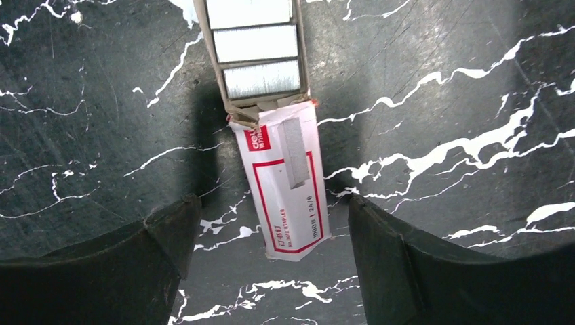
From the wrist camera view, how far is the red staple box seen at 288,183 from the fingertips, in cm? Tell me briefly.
The distance from the fingertips to the red staple box seen at 288,183 is 3.0 cm.
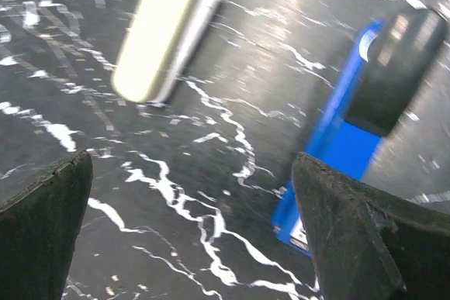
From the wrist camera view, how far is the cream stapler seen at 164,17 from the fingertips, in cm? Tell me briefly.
The distance from the fingertips to the cream stapler seen at 164,17 is 9.2 cm.
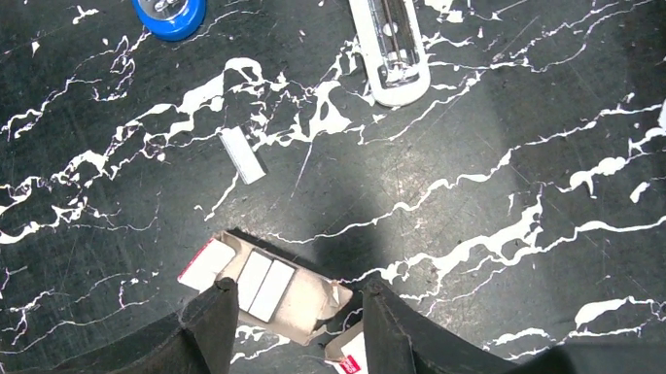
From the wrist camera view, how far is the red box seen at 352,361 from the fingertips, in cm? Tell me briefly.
The distance from the fingertips to the red box seen at 352,361 is 7.9 cm.
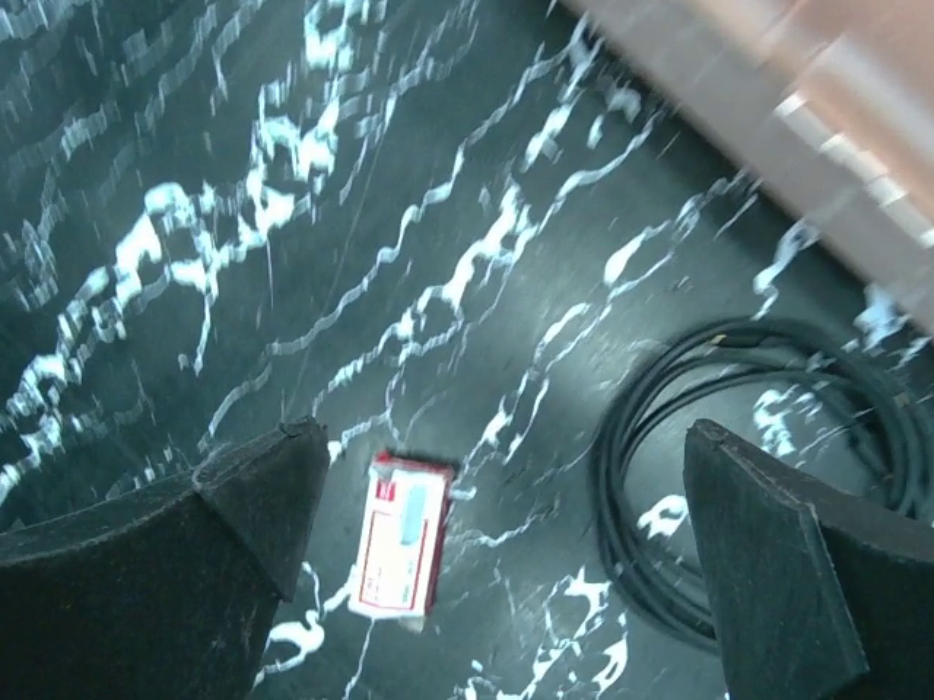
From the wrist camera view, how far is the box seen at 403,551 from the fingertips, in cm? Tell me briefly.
The distance from the fingertips to the box seen at 403,551 is 16.1 cm.
